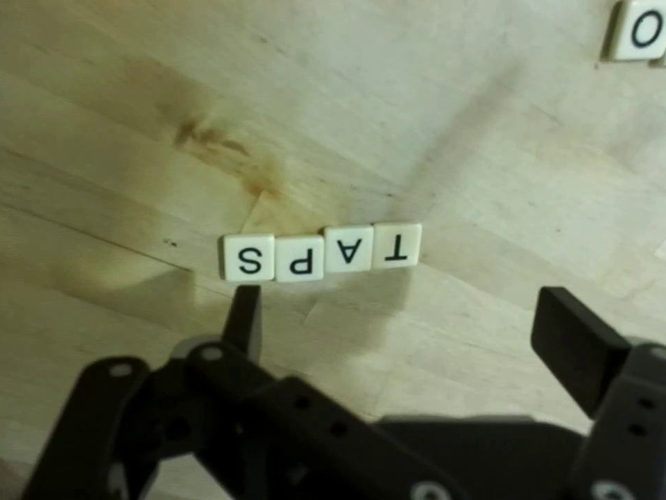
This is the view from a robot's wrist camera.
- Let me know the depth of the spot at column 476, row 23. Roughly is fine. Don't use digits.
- one hundred sixty-eight millimetres
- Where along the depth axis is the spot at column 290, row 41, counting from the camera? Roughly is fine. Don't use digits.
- one hundred fifty-nine millimetres
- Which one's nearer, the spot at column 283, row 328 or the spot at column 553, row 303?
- the spot at column 553, row 303
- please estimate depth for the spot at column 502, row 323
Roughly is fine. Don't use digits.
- two hundred thirty-four millimetres
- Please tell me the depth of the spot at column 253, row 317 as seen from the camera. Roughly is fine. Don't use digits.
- one hundred thirty-six millimetres
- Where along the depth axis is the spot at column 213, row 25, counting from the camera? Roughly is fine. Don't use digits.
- one hundred fifty-three millimetres
